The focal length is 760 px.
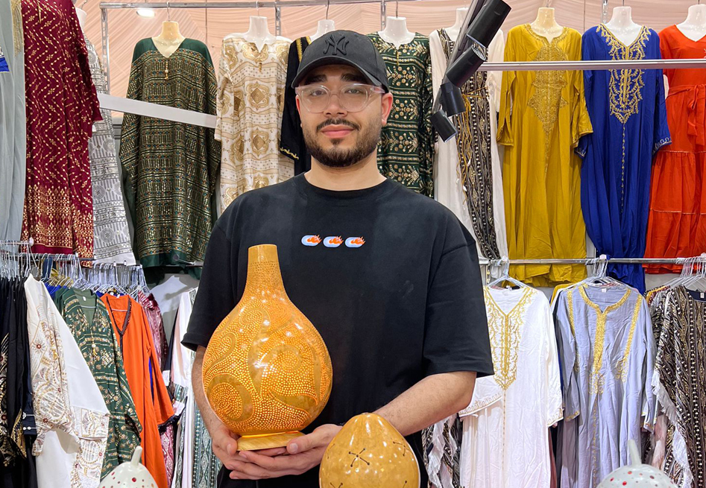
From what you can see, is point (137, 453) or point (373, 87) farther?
point (373, 87)

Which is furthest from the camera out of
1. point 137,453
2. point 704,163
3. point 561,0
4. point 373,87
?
point 561,0

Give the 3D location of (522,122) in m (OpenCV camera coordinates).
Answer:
(0.78, -0.56, 3.50)

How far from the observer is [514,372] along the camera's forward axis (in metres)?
3.34

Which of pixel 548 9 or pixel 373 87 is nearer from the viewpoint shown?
pixel 373 87

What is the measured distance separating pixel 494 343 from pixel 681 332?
82 cm

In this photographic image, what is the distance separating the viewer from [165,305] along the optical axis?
3763 mm

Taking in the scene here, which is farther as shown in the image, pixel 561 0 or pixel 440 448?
pixel 561 0

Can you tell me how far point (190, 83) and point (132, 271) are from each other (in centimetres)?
94

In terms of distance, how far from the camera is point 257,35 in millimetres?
3547

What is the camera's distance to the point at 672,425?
3238 mm

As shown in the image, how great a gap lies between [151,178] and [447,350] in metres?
2.54

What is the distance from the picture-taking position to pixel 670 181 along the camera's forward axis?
11.4ft

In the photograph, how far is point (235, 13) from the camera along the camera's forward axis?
492 centimetres

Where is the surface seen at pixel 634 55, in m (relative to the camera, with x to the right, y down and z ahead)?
(1.29, -0.86, 3.46)

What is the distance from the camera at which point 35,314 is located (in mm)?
2698

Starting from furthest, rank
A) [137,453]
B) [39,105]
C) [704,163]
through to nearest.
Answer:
[704,163]
[39,105]
[137,453]

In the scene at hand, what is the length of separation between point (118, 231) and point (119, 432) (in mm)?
889

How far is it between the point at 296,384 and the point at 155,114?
256 centimetres

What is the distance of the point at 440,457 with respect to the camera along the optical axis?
10.9ft

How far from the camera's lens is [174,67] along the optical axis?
3.59 meters

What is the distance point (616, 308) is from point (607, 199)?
0.50 meters

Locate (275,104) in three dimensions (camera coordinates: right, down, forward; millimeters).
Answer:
(-353, -634, 3442)
